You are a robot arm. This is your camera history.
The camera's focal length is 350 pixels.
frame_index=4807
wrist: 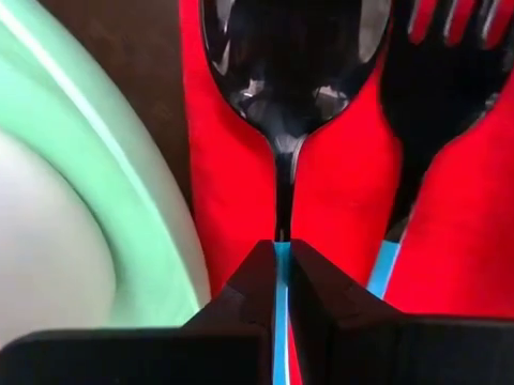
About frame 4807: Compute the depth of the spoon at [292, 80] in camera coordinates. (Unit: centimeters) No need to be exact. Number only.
9
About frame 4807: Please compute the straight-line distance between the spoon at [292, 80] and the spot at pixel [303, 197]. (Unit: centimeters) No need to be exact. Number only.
4
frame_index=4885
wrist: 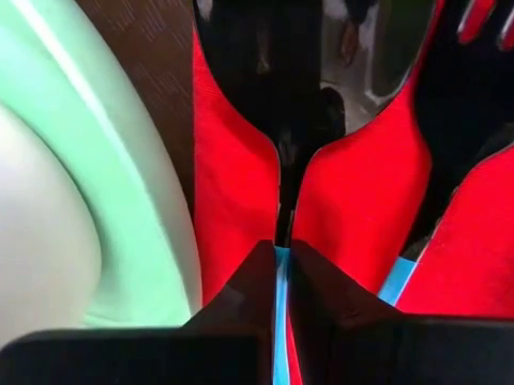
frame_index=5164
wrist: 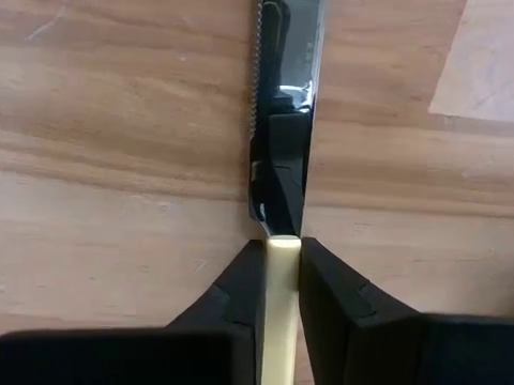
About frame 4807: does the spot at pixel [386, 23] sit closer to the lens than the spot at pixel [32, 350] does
no
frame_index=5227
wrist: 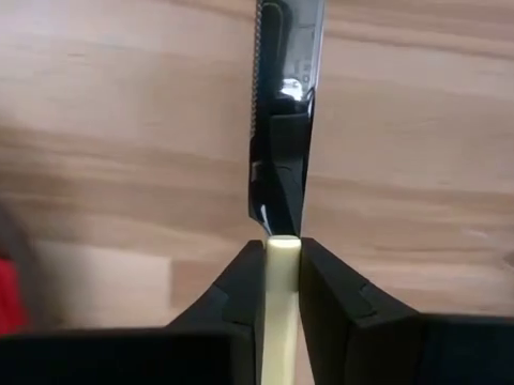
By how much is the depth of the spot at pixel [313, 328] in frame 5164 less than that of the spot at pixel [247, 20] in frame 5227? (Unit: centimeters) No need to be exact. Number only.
3
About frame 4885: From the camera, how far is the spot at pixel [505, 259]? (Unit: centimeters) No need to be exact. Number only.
8
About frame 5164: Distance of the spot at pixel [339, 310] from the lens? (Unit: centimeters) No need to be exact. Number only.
6
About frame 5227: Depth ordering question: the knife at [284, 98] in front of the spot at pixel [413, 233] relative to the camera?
yes
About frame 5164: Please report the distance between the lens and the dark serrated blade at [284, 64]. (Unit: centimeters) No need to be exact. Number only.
8
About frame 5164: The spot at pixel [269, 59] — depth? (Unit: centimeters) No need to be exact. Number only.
8
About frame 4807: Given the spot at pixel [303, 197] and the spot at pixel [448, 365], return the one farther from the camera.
spot at pixel [303, 197]
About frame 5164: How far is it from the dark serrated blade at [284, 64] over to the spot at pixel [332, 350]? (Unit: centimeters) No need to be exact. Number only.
6
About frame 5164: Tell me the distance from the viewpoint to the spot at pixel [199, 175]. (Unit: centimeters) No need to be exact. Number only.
10
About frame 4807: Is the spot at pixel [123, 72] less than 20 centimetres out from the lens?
yes
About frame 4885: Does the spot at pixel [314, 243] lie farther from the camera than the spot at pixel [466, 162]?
yes
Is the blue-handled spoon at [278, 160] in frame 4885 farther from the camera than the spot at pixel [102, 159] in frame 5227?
no
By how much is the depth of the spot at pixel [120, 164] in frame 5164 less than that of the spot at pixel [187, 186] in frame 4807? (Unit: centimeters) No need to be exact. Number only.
4
